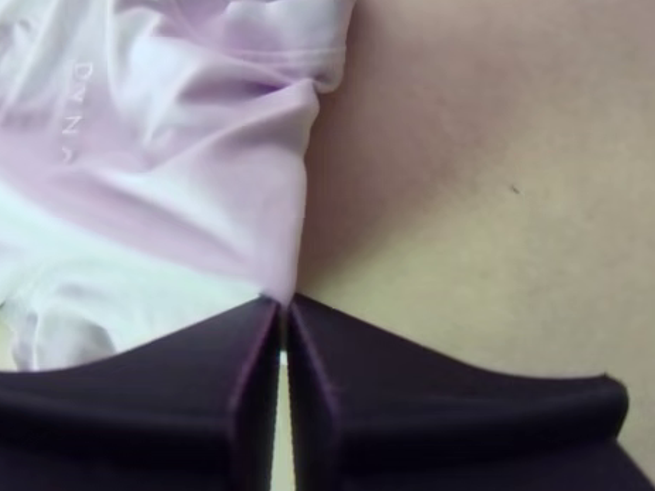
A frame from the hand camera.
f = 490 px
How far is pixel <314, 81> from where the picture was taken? 16 cm.
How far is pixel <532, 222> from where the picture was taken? 17 cm.
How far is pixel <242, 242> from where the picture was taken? 15 cm.
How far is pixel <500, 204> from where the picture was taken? 17 cm.
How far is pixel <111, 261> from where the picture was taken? 18 cm.
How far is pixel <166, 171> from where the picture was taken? 16 cm.
